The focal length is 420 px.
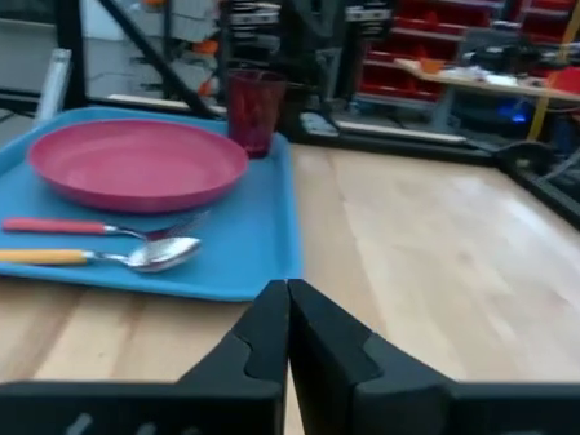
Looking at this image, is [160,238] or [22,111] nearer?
[160,238]

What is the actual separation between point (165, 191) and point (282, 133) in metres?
0.291

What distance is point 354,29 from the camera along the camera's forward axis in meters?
0.470

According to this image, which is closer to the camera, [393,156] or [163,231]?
[163,231]

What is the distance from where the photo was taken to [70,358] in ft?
0.806

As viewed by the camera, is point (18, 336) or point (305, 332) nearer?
point (305, 332)

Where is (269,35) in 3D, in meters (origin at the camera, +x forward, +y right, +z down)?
(0.460, -0.024, -0.200)

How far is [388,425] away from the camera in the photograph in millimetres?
48

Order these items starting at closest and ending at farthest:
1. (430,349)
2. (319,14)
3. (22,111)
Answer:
(430,349) → (319,14) → (22,111)

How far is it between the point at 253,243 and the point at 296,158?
10.71 inches

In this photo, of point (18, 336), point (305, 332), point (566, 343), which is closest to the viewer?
point (305, 332)

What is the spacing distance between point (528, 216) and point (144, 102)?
640mm

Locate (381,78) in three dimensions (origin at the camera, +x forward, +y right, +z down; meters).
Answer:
(4.368, 0.913, -1.413)

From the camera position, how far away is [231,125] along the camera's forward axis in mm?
591

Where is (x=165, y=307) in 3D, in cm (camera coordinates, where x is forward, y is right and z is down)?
(30.2, -9.3, 6.7)

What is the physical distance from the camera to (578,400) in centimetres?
3.7

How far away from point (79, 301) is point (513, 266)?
1.357ft

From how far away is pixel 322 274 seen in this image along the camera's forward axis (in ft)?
1.248

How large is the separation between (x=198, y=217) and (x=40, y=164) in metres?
0.186

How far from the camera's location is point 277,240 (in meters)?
0.409

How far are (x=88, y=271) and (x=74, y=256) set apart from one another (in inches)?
0.71

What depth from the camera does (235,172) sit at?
1.599 ft

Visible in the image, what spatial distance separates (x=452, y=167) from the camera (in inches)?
28.16
